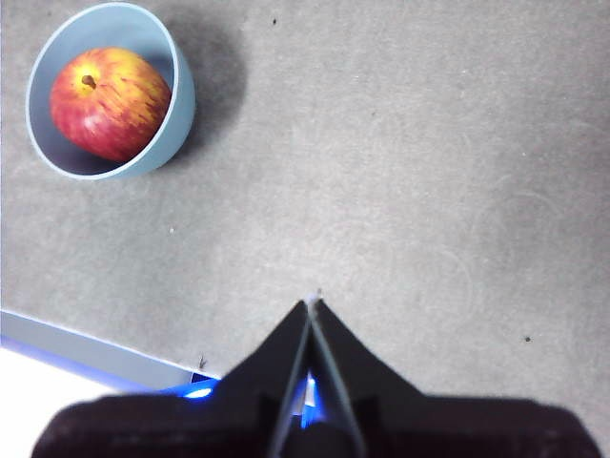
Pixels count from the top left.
> Would the apple seen at (110, 104) be more than 190 mm from the camera in this shot?
Yes.
> How far off is the bowl seen at (179, 106) from whoever took this picture?
The bowl seen at (179, 106) sits about 275 mm away.
> I'm trying to tell which is farther from the camera, the spot at pixel (25, 396) or the spot at pixel (435, 74).
My answer is the spot at pixel (25, 396).
> Depth to the spot at pixel (440, 356), please.
Roughly 261 mm.
> Which is further off, the spot at pixel (279, 27) or the spot at pixel (457, 325)?
That would be the spot at pixel (279, 27).
> I'd like the distance from the camera to the spot at pixel (353, 146).
It's roughly 290 mm from the lens.
> From the camera, how far is the spot at pixel (214, 208)?
313 mm.
